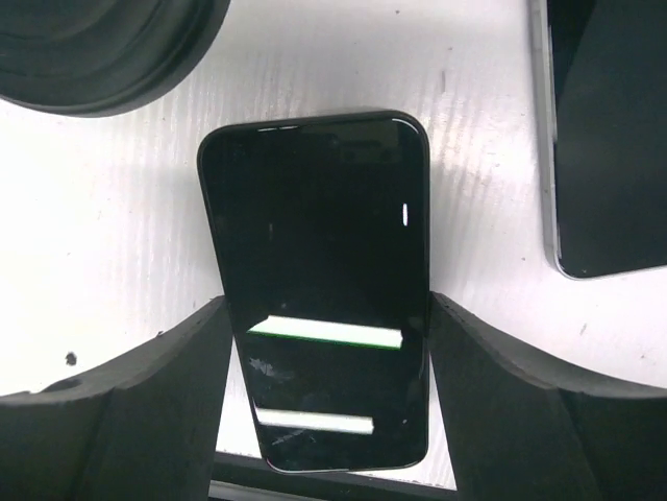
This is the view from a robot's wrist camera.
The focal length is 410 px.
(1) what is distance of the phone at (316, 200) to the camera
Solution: 4.9 inches
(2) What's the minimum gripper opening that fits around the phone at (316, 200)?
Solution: 2.7 inches
